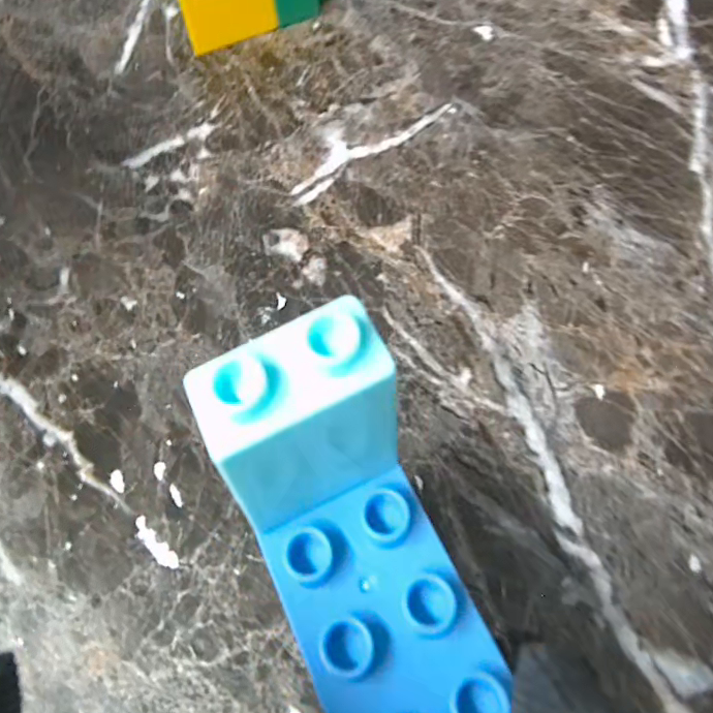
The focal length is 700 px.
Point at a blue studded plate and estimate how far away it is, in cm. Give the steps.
Position in the image: (388, 639)
Edges: (314, 678), (476, 613)
Apparent span = √((476 - 314)² + (678 - 613)²) = 175 px
Actual span ≈ 3.0 cm
Distance = focal length × actual span / apparent span = 700 × 3.0 / 175 = 12.0 cm
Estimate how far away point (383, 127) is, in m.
0.268
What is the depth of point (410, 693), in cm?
11.8
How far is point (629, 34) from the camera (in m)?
0.270
